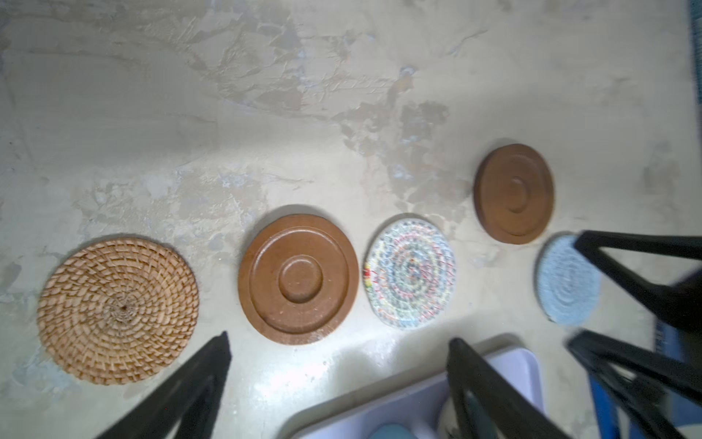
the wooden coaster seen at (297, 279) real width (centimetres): 10.4
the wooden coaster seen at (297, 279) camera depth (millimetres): 219
